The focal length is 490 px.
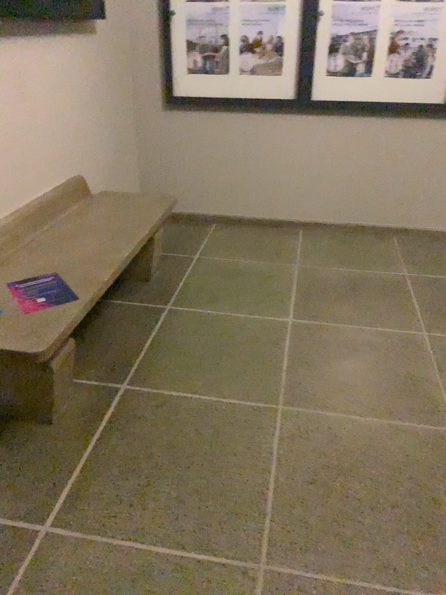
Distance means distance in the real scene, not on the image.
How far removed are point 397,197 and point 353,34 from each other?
44.6 inches

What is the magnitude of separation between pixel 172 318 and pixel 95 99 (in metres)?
1.45

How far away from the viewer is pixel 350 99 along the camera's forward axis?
131 inches

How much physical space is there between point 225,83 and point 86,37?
3.35 feet

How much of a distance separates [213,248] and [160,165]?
875 mm

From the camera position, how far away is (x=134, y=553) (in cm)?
146

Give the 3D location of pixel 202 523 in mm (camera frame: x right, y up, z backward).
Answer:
(-63, -728, -1551)

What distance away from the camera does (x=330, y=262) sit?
3256 millimetres

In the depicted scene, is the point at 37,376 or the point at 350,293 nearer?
the point at 37,376

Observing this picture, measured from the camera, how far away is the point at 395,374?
2.22 m

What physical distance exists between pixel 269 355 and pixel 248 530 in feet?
3.06

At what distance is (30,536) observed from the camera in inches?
58.7

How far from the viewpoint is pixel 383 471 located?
5.70 ft

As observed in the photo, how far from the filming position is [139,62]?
3.48 meters

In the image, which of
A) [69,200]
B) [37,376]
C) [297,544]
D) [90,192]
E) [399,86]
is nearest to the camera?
[297,544]

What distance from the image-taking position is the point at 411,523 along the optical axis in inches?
61.5

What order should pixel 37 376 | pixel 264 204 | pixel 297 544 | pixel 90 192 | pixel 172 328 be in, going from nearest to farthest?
pixel 297 544 → pixel 37 376 → pixel 172 328 → pixel 90 192 → pixel 264 204

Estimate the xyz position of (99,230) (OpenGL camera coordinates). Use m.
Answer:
(-0.62, 0.31, -2.50)

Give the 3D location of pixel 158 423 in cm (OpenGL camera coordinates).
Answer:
(-25, -52, -194)

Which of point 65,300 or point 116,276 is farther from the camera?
point 116,276

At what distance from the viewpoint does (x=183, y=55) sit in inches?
134

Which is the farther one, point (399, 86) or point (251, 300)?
point (399, 86)

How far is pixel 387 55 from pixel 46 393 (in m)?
2.88
